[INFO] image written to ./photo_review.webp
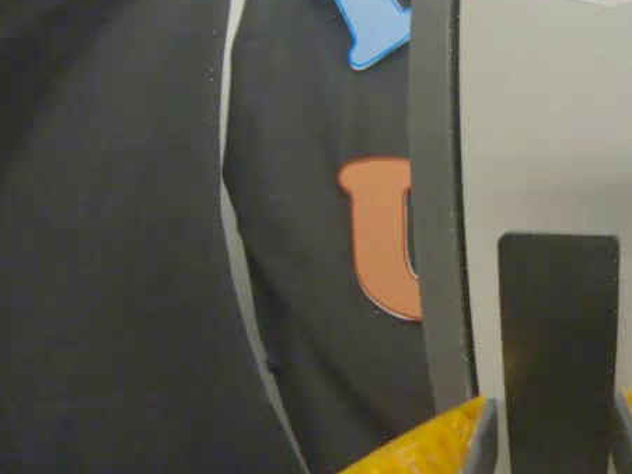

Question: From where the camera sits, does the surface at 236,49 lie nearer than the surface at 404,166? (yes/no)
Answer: no

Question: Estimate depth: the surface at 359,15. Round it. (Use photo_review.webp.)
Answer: The surface at 359,15 sits about 31 inches away.

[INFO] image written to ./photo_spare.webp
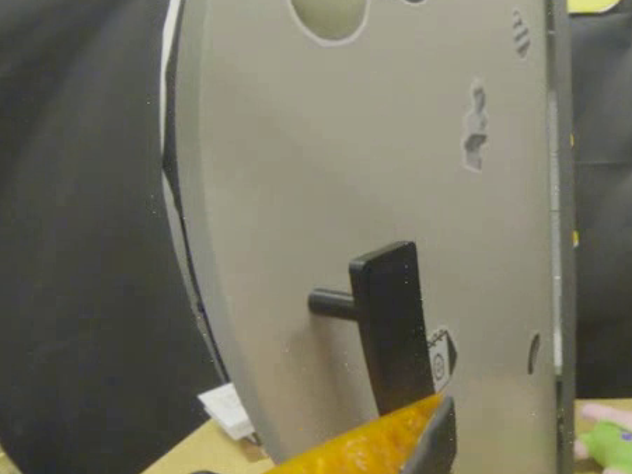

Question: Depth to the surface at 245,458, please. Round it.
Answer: The surface at 245,458 sits about 34 inches away.

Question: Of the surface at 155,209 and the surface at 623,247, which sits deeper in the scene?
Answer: The surface at 155,209 is deeper.

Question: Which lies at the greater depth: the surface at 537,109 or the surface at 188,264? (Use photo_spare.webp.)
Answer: The surface at 188,264.

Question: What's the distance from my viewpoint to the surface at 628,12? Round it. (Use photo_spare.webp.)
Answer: Maybe 27 inches.

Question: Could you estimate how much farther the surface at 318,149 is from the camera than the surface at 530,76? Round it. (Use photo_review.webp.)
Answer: By about 27 inches.

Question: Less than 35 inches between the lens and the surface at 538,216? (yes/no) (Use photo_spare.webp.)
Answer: yes

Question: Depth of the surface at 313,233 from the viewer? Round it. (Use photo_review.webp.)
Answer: The depth is 32 inches.

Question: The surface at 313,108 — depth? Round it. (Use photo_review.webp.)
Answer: 32 inches or so.

